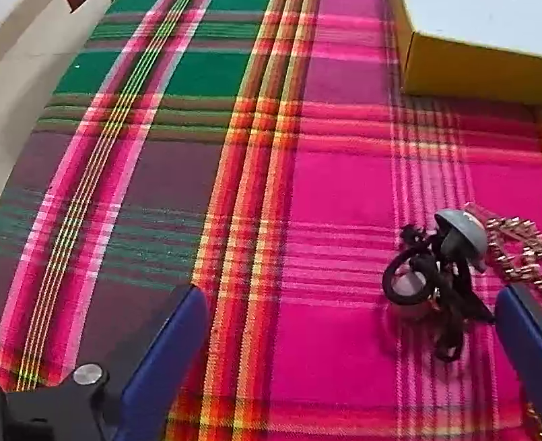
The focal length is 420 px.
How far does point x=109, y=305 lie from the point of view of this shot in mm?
139 millimeters

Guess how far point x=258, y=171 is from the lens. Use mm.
163 millimeters

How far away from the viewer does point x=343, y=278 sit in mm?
138 millimeters

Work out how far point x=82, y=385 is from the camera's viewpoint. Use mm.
72 millimeters

